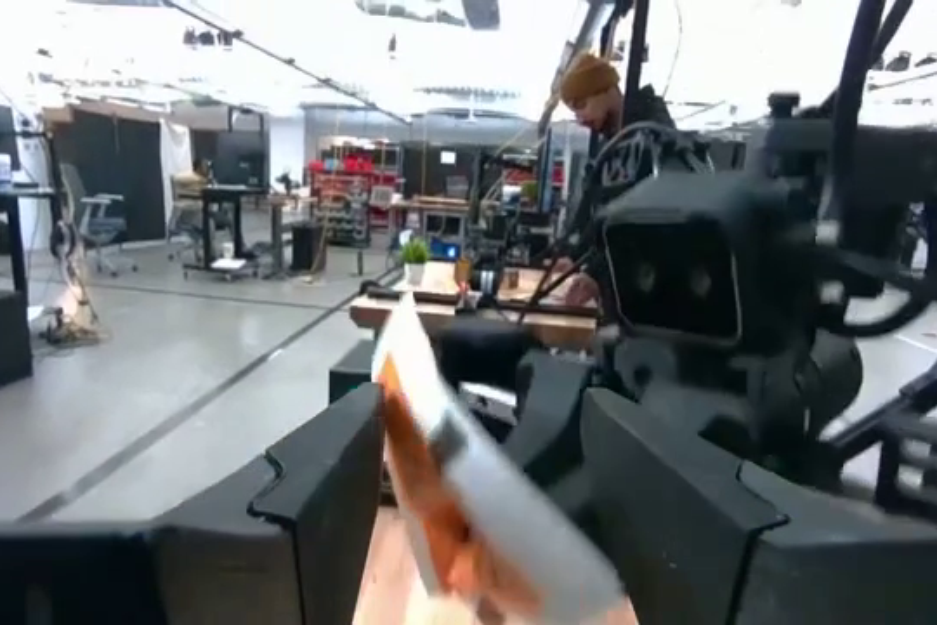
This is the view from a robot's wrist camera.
(1) What's the camera depth reading for the orange-white tea packet? Round it.
Solution: Roughly 0.09 metres.
